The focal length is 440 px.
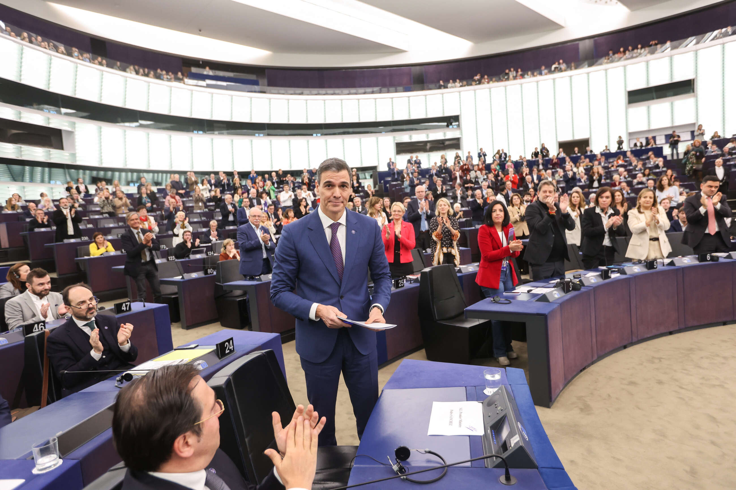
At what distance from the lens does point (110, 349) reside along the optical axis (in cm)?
253

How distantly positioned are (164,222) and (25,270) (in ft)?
21.4

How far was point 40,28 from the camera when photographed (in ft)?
51.9

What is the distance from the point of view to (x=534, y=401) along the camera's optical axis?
9.69ft

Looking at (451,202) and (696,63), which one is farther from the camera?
(696,63)

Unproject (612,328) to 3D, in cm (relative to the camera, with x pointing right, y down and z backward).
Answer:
(208, 72, -371)

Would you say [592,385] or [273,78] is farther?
[273,78]

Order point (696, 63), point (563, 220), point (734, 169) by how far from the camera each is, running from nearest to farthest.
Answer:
point (563, 220)
point (734, 169)
point (696, 63)

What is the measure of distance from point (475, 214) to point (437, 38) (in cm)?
1765

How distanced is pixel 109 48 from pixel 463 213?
16.9 m

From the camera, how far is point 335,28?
64.8 feet

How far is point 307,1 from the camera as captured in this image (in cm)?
1823

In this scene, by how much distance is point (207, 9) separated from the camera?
1681cm

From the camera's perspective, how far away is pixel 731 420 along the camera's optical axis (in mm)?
2611

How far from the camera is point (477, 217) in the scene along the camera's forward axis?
351 inches

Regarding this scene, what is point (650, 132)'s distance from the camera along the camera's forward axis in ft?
64.1

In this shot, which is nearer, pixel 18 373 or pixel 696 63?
pixel 18 373

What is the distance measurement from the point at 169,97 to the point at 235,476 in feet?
66.4

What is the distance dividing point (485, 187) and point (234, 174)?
711 cm

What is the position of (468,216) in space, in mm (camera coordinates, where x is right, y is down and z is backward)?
(2341, -667, -10164)

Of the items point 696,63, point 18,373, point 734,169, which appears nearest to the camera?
point 18,373

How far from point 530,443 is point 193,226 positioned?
30.6 ft

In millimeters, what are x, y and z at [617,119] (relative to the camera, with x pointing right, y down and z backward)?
(11530, -5814, -20109)
